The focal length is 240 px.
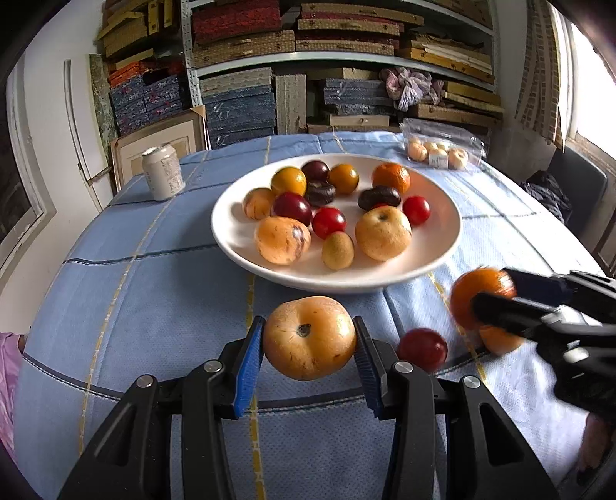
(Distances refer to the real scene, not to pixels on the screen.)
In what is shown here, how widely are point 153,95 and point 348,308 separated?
1.57 meters

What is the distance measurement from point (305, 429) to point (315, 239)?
15.9 cm

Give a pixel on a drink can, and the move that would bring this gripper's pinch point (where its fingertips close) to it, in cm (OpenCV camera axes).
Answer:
[163,170], offset (-23.2, -17.9, 17.3)

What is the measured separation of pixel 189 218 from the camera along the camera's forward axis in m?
0.28

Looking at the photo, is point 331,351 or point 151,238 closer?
point 331,351

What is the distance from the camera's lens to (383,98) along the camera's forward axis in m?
1.04

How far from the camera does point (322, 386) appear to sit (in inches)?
5.26

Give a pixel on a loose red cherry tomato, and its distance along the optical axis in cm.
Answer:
(422, 348), 12.1 cm

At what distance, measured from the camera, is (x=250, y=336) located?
99 mm

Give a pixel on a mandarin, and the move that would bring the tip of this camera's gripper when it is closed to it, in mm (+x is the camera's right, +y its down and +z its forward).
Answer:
(391, 176), offset (95, -133, 119)

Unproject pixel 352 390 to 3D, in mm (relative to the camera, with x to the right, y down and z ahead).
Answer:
(27, 80, 130)

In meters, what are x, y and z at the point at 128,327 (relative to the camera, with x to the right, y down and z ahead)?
(-0.165, 0.060, 0.163)

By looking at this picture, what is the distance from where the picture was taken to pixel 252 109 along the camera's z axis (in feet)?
3.50

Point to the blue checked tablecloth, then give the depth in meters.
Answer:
(146, 300), 0.186 meters

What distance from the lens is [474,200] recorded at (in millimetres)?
295

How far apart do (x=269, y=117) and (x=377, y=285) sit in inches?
50.79

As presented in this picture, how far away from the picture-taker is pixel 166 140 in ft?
3.23

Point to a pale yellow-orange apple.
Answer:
(308, 337)

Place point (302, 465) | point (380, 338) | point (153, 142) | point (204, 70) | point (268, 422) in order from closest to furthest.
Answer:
point (302, 465) < point (268, 422) < point (380, 338) < point (204, 70) < point (153, 142)

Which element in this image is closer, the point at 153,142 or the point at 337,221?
the point at 337,221

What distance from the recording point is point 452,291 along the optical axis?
0.413 ft

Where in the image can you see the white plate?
[443,245]

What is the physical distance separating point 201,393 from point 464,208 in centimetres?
35.4
